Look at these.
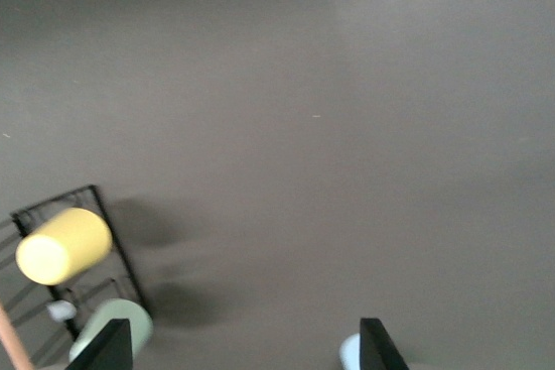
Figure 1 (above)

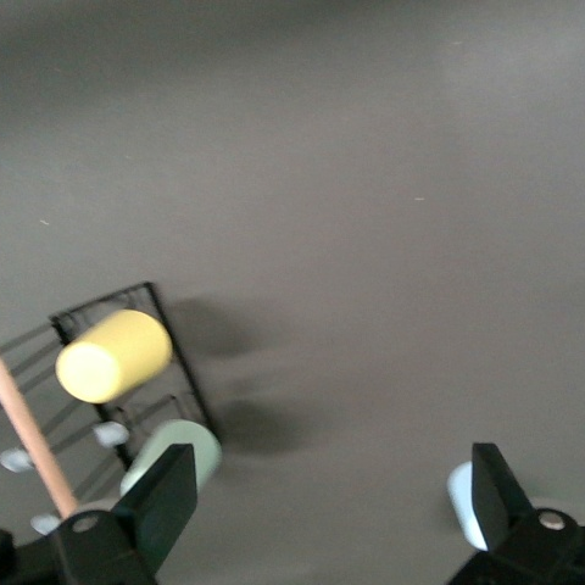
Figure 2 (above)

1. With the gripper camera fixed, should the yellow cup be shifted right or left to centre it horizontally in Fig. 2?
Right
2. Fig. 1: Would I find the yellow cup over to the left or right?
Left
